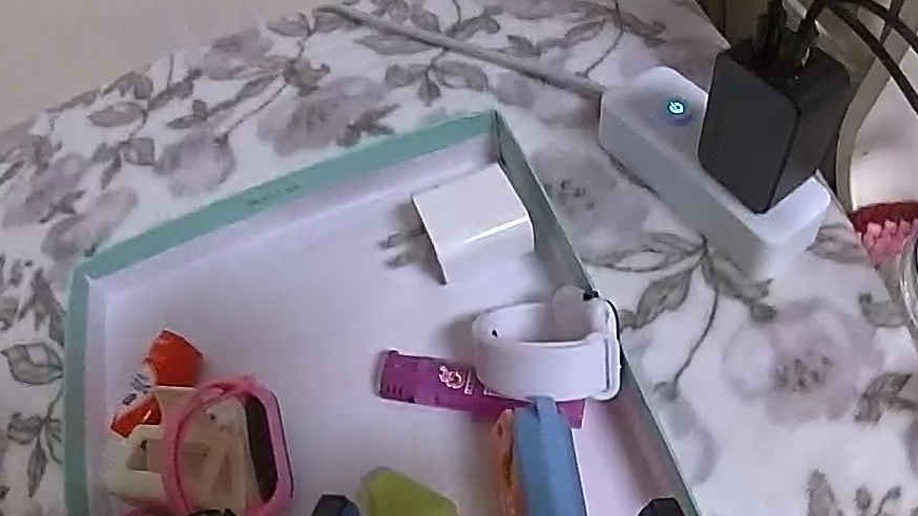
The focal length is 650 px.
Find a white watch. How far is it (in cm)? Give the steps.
Pixel: (560, 345)
Opposite edges: (474, 345), (619, 341)
Size in pixels = √((619 − 474)² + (345 − 341)²) = 145 px
Physical size ≈ 5.1 cm
Distance = focal length × physical size / size in pixels = 650 × 5.1 / 145 = 22.9 cm
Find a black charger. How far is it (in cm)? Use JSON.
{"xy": [776, 92], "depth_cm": 20.2}
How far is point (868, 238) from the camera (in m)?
0.286
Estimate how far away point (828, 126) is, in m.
0.225
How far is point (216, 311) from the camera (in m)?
0.294
